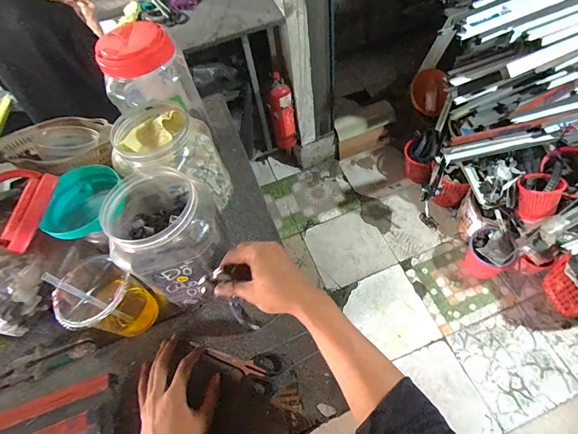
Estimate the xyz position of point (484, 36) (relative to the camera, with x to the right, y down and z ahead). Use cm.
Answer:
(72.3, -66.3, 119.6)

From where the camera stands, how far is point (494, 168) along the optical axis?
1.547 meters

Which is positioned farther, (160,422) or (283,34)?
(283,34)

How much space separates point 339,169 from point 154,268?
1.760 m

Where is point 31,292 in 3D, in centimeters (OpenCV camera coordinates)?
(-40.4, 11.9, 55.9)

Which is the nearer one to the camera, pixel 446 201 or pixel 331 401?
pixel 331 401

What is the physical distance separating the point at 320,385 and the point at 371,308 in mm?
1165

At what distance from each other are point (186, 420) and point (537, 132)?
5.525ft

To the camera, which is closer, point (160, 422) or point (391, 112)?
point (160, 422)

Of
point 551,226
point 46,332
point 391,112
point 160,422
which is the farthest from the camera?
point 391,112

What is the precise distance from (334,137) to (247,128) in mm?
542

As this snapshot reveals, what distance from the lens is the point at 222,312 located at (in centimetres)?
61.8

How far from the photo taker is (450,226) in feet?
5.970

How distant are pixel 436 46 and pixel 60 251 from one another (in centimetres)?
212.8

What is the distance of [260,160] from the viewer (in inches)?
86.31

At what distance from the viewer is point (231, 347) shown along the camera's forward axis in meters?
0.581

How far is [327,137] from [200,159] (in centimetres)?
153.9

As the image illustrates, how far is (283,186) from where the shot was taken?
211.8cm

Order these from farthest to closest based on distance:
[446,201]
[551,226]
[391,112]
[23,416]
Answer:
[391,112] → [446,201] → [551,226] → [23,416]

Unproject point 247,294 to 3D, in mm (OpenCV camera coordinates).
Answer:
(-53, 104, 454)

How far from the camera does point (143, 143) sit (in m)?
0.639

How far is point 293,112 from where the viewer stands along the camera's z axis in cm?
183.3

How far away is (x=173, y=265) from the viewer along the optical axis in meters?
0.510
